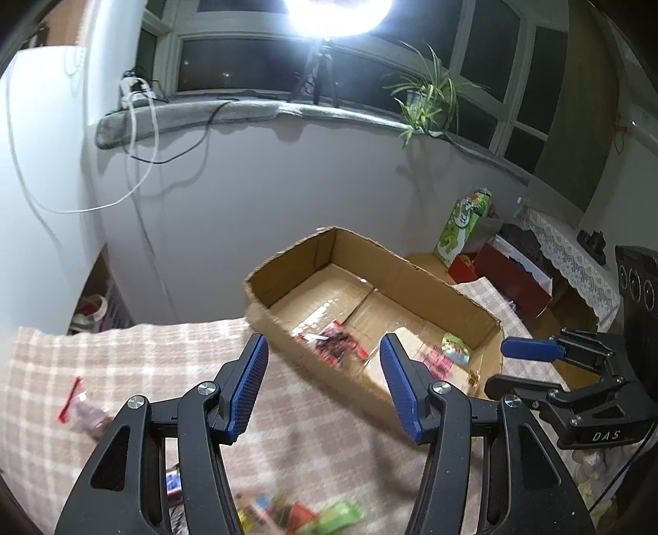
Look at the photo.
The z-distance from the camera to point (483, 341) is 26.6 centimetres.
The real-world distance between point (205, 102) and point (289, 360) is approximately 50.6 centimetres.
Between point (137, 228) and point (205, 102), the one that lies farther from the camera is point (137, 228).
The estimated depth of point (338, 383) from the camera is 19.8 centimetres.
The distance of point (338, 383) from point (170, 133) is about 55.0 centimetres.
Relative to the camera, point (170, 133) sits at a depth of 39.8 centimetres.
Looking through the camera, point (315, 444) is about 18.1 centimetres away.
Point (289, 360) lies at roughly 24.2 centimetres from the camera.
